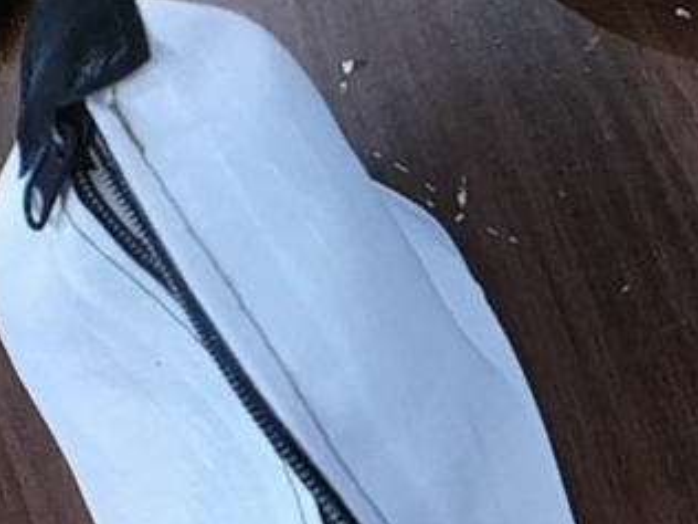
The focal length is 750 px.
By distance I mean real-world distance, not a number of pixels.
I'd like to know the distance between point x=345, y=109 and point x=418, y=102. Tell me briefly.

Roughly 2 cm.

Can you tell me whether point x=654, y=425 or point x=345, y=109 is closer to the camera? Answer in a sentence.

The closer one is point x=654, y=425.

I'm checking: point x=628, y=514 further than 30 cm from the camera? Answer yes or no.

No.

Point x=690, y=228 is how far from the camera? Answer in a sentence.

Its depth is about 17 cm.

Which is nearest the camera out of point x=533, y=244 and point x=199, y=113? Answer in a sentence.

That would be point x=199, y=113.

